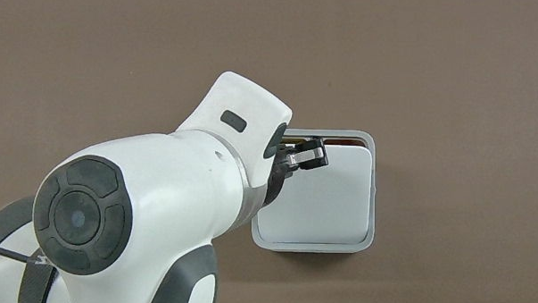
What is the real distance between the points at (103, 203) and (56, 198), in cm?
3.3
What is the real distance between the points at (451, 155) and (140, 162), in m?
0.593
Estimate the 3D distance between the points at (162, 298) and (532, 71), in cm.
69.9
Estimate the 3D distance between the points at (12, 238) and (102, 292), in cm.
10.5
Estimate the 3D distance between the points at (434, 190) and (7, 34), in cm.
67.0
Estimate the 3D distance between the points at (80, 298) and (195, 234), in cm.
8.4
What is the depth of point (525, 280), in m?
0.865
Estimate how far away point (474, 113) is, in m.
0.898
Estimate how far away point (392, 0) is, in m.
0.924
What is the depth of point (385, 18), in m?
0.922
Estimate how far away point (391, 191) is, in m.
0.885
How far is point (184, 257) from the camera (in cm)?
42.0
